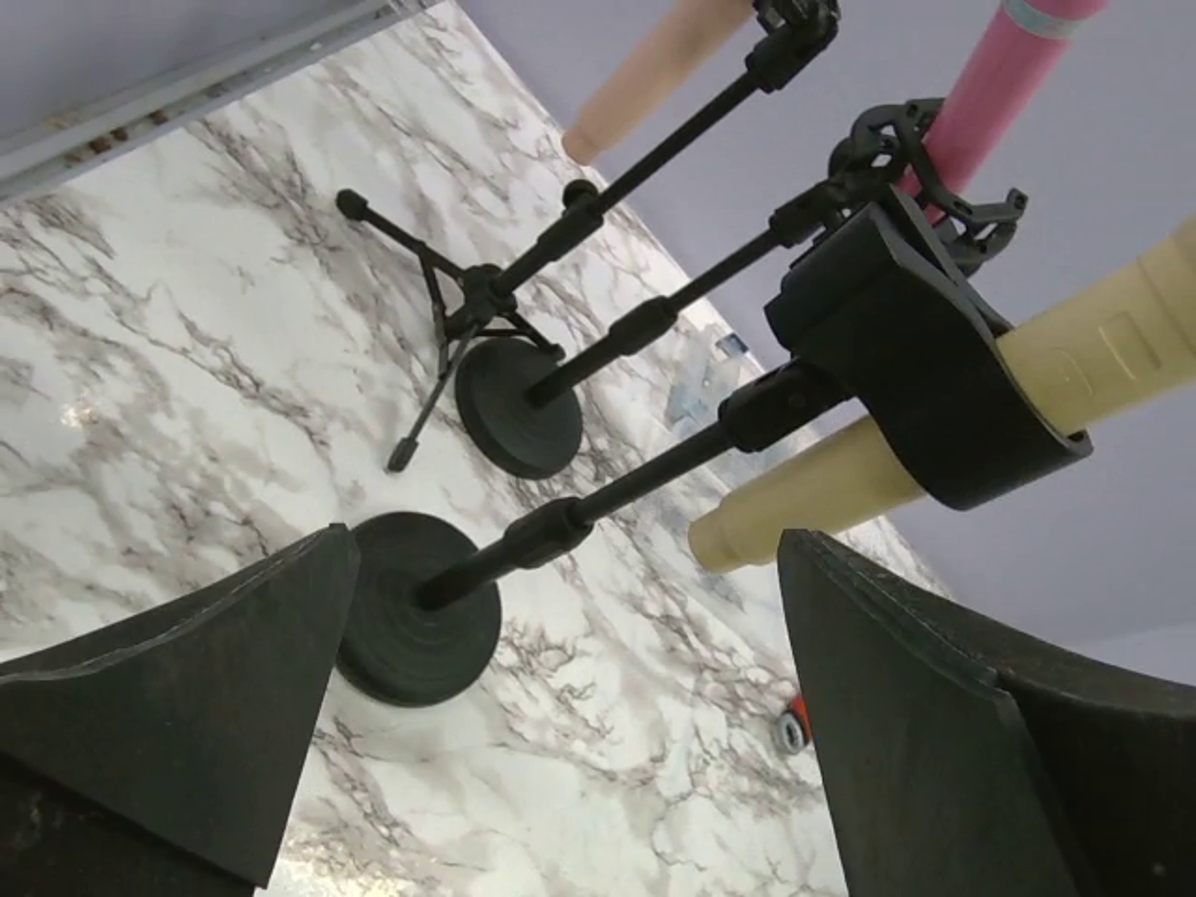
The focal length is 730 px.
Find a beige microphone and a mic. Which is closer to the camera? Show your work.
Beige microphone: pixel (662, 47), depth ≈ 40.9 cm
Mic: pixel (1028, 36), depth ≈ 30.2 cm
Compare the depths: 30.2 < 40.9
Closer to the camera: mic
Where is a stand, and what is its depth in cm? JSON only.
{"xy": [533, 443], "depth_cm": 52.1}
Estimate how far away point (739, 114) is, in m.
0.70
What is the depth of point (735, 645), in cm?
62.4
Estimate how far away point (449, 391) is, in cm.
50.3
